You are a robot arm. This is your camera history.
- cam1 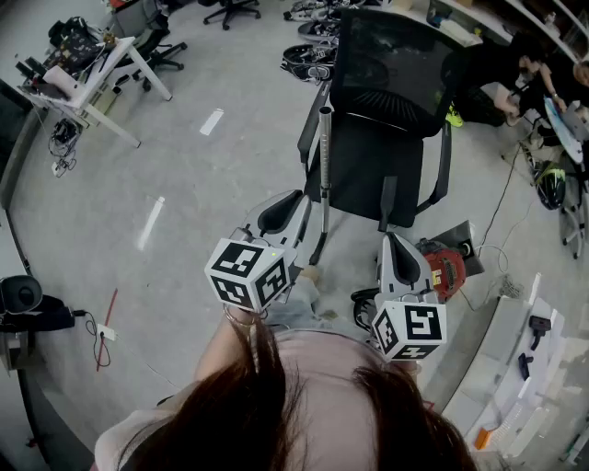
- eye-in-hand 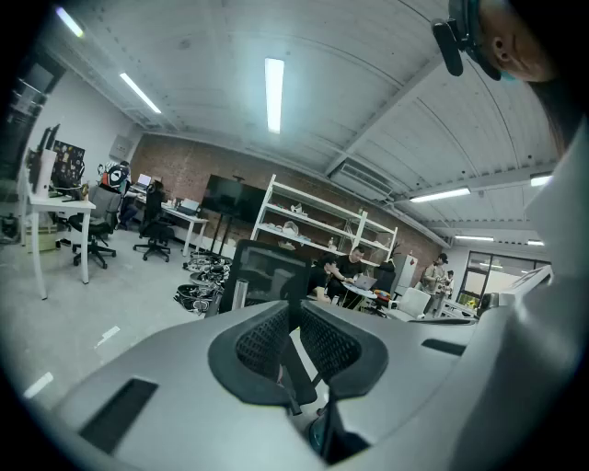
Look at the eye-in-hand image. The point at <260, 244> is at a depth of eighty-six centimetres.
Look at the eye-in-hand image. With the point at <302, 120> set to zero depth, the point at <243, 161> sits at one hundred thirteen centimetres.
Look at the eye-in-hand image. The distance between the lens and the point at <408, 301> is two hundred four centimetres.
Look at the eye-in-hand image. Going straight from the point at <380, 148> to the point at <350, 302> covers two hundred seventy-five centimetres.
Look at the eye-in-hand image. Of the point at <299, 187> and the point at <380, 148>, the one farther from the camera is the point at <299, 187>.
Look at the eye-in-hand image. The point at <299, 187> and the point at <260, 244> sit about two hundred eighty-seven centimetres from each other.
